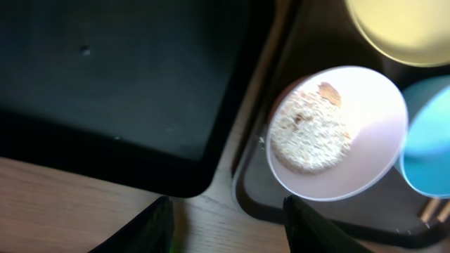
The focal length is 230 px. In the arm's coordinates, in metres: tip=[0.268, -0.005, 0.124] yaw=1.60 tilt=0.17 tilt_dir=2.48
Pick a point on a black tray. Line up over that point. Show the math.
Black tray: at (91, 52)
Spot straight below the gripper: (211, 117)
Offset right in the image: about -0.101 m
Offset up in the image: about 0.060 m
Image right, in the arm's axes = (cos(yaw), sin(yaw)) = (cos(1.60), sin(1.60)) = (-0.029, 1.000)
Image up, in the arm's axes = (-sin(yaw), cos(yaw)) = (-1.000, -0.029)
Move = offset right * image right + offset up * image up = -0.101 * (-0.029, 1.000) + 0.060 * (-1.000, -0.029) = (-0.057, -0.103) m
Target = tip + move = (0.268, -0.005) + (-0.057, -0.103) = (0.211, -0.108) m
Length of the move = sqrt((-0.057)^2 + (-0.103)^2) = 0.118 m
Lined up already (within 0.02 m)? 0.118 >= 0.02, so no
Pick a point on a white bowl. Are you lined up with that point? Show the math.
White bowl: at (374, 106)
Spot straight below the gripper: (211, 117)
Offset right in the image: about 0.149 m
Offset up in the image: about 0.015 m
Image right, in the arm's axes = (cos(yaw), sin(yaw)) = (cos(1.60), sin(1.60)) = (-0.029, 1.000)
Image up, in the arm's axes = (-sin(yaw), cos(yaw)) = (-1.000, -0.029)
Move = offset right * image right + offset up * image up = 0.149 * (-0.029, 1.000) + 0.015 * (-1.000, -0.029) = (-0.019, 0.149) m
Target = tip + move = (0.268, -0.005) + (-0.019, 0.149) = (0.249, 0.144) m
Length of the move = sqrt((-0.019)^2 + 0.149^2) = 0.150 m
Lined up (within 0.02 m)? 0.150 >= 0.02, so no
